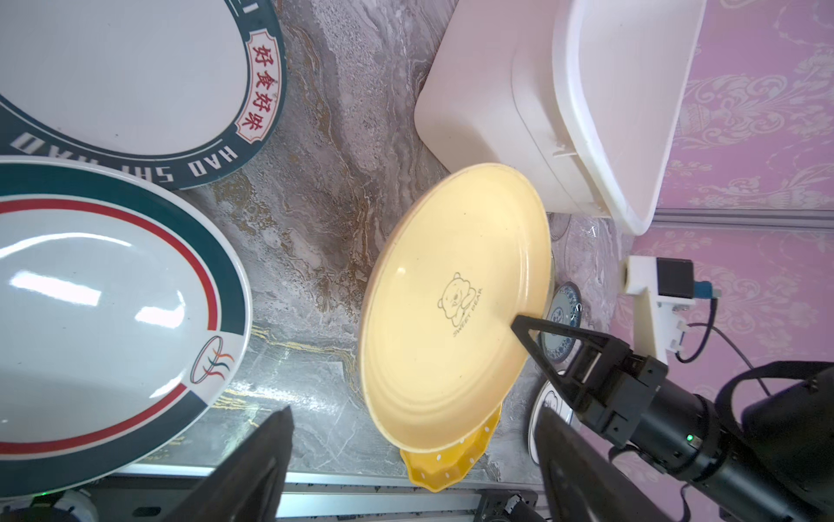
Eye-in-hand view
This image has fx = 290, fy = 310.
Operator: Can you tell me the distance from the gripper's fingers to the pale yellow plate @ (461, 270)? Tell me briefly.
Robot: Estimated at 142 millimetres.
Operator: Which way to the lettered plate @ (126, 299) from the tool tip, left or right? Tell me briefly.
Robot: Going by the photo, left.
Operator: Along the gripper's forward direction, how far do the fingertips have left to the lettered plate @ (126, 299)? Tell me briefly.
Robot: Approximately 98 millimetres.
